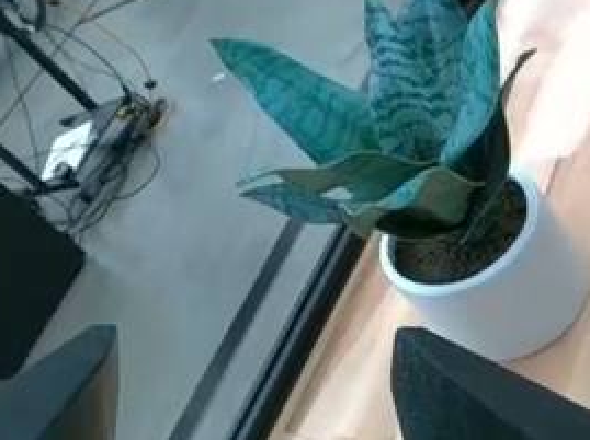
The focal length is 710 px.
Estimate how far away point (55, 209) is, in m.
3.141
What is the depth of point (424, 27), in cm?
38.3
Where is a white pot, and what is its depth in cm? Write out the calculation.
Location: (505, 311)
Edges: (422, 321), (561, 225)
Size in the image = sqrt((561 - 422)^2 + (321 - 225)^2) = 169 px
Actual size ≈ 9.3 cm
Depth = focal length * actual size / size in the image = 710 * 9.3 / 169 = 39.1 cm
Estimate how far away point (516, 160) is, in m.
0.510
